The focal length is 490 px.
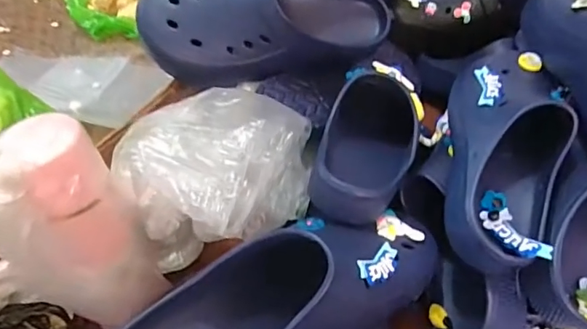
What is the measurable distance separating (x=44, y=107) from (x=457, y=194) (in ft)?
1.661

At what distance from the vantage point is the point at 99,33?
812mm

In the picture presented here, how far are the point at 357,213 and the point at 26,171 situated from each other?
0.263 metres

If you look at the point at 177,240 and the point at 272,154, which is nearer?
the point at 272,154

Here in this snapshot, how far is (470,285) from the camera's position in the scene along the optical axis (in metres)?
0.512

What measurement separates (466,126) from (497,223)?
0.327ft

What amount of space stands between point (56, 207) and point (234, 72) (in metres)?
0.279

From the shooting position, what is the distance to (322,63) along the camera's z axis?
0.620 m

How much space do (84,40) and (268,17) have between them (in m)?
0.417

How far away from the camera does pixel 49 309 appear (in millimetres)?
527

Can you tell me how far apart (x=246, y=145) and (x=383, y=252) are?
6.25 inches

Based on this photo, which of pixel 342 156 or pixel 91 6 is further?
pixel 91 6

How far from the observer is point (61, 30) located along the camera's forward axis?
0.864m

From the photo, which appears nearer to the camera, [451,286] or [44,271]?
[44,271]

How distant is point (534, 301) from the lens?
0.435 m

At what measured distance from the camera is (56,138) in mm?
362

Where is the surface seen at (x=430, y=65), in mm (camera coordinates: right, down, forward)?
(210, -151, 722)

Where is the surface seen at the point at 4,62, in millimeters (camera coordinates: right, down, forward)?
(-469, -167, 825)

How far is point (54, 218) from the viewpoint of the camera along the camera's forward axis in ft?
1.227

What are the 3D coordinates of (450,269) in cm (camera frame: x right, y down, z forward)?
(17.2, 11.4, 52.6)

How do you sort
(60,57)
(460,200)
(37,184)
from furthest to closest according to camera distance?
(60,57) → (460,200) → (37,184)

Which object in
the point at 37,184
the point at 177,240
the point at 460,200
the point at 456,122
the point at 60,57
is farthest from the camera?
the point at 60,57

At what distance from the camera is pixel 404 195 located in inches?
20.54
